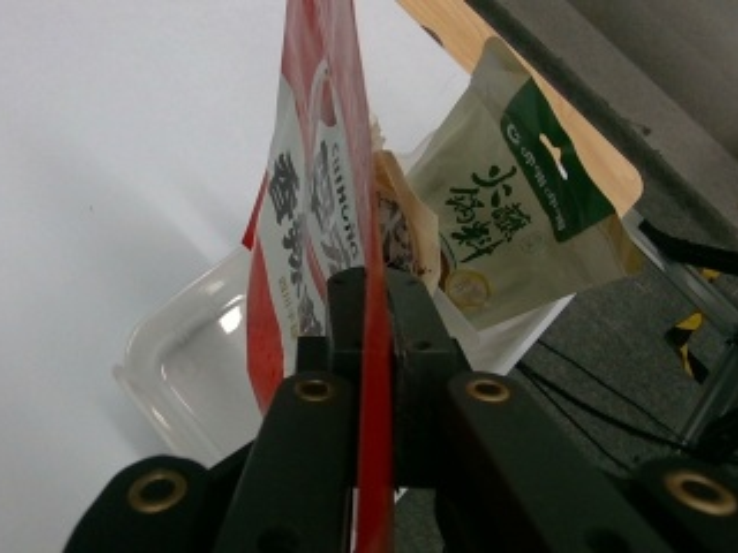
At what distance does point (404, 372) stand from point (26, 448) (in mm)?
287

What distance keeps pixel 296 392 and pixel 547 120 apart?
0.206 meters

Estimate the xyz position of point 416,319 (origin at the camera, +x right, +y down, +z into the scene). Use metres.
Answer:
(0.008, 0.008, 0.090)

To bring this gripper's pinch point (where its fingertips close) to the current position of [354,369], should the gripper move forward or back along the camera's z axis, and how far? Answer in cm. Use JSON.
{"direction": "back", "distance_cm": 3.2}

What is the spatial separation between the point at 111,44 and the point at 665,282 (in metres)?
1.312

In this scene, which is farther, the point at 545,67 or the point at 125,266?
the point at 545,67

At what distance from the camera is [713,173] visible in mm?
1427

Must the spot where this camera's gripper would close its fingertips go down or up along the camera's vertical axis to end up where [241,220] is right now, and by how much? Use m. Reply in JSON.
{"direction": "up", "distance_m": 0.047}

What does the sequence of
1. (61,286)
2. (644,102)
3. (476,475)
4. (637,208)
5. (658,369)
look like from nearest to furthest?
(476,475) → (61,286) → (658,369) → (637,208) → (644,102)

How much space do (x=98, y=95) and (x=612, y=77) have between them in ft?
4.794

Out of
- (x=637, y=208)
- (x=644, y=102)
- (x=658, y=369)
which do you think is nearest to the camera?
(x=658, y=369)

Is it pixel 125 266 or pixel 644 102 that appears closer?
pixel 125 266

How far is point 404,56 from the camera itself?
1.454ft

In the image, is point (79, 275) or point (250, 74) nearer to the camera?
point (79, 275)

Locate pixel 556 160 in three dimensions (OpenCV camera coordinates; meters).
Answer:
(0.087, -0.054, 0.241)

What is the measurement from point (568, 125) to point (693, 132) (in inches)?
47.76

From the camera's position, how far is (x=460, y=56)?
0.490m

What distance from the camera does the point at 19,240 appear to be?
30.1cm

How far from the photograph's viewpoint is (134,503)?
53mm

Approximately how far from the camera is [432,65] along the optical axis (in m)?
0.449

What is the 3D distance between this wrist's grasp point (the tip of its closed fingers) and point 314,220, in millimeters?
37

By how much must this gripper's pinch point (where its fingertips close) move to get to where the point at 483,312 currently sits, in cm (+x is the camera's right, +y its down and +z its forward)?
(7.1, 1.6, 20.6)

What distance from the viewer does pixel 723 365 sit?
1226 millimetres

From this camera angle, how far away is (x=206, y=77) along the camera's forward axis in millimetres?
380

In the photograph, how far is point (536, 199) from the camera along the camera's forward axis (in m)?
0.275

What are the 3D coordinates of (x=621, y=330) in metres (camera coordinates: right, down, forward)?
(0.577, 0.125, 1.199)
